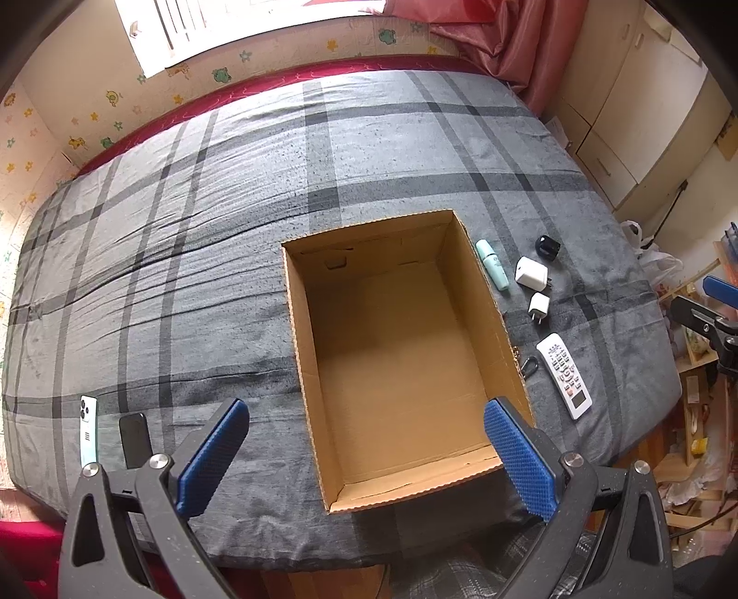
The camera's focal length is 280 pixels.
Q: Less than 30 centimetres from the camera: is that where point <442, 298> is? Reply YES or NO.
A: NO
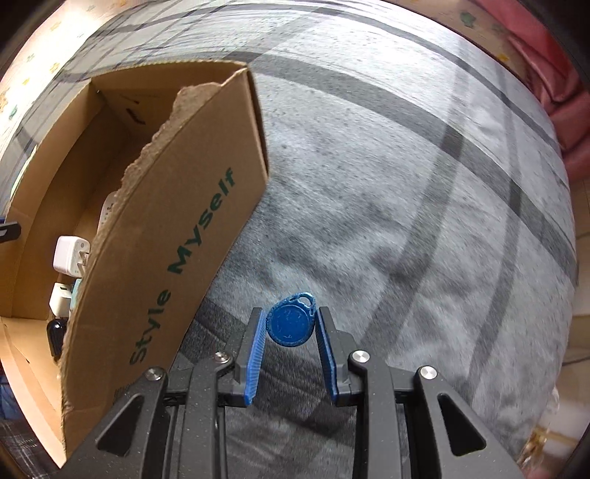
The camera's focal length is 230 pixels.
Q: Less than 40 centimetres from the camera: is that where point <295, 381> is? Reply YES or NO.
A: YES
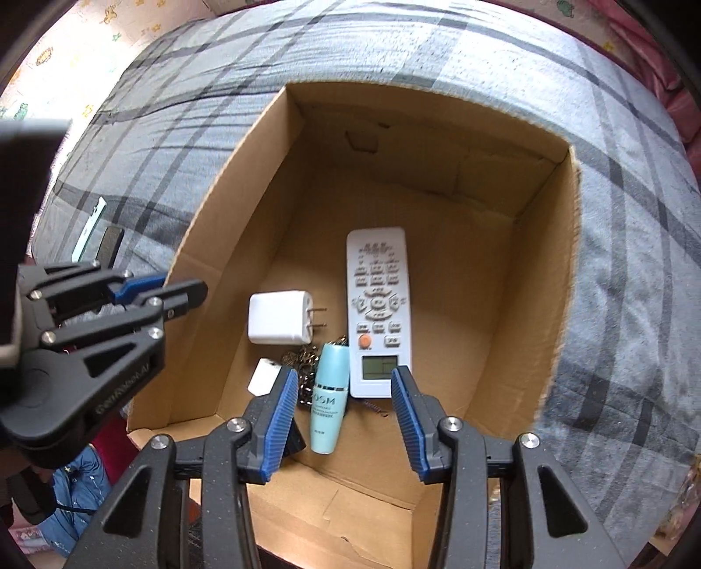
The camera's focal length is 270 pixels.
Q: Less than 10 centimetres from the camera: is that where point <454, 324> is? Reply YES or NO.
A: NO
